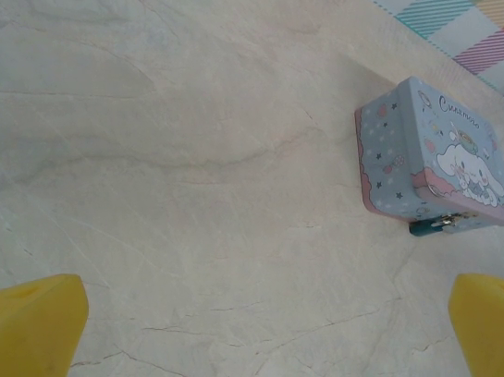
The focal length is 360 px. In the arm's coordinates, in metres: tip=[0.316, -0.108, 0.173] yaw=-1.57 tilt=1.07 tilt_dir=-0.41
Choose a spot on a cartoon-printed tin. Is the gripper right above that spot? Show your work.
Cartoon-printed tin: at (433, 169)
Where the gripper would land: (104, 322)
Gap right in the picture ≈ 0.239 m
Gap up in the picture ≈ 0.127 m
Picture right, in the arm's axes = (cos(yaw), sin(yaw)) = (cos(-1.57), sin(-1.57)) = (0.001, -1.000)
Picture up, in the arm's axes = (-sin(yaw), cos(yaw)) = (1.000, 0.001)
Move = gap right × picture right + gap up × picture up = 0.239 × (0.001, -1.000) + 0.127 × (1.000, 0.001) = (0.127, -0.239) m
Target = tip + move = (0.316, -0.108) + (0.127, -0.239) = (0.443, -0.347) m
Length of the move = √(0.127² + (-0.239)²) = 0.271 m
Lined up (within 0.02 m)? 0.271 ≥ 0.02, so no
